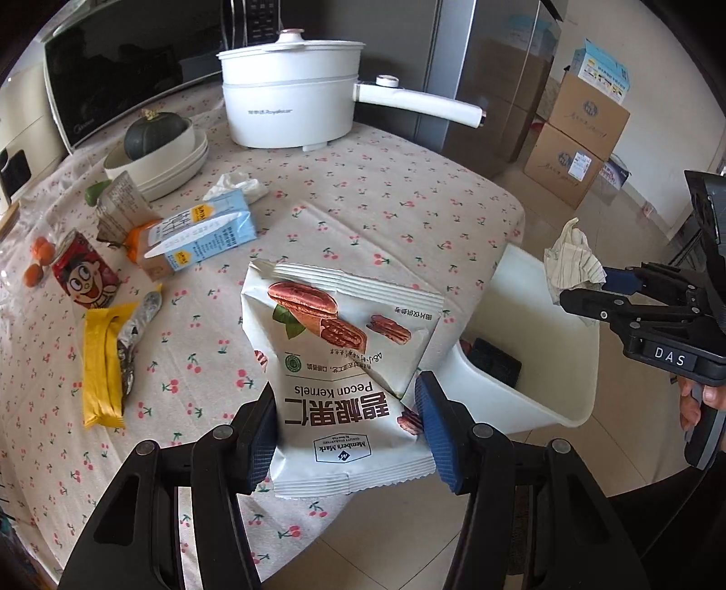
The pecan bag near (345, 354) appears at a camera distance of 4 inches.
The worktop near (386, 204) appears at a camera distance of 12 inches.
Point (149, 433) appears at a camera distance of 6 inches.
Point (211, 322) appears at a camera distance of 8 inches.
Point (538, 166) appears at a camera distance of 40 inches.
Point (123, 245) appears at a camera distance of 9 inches.
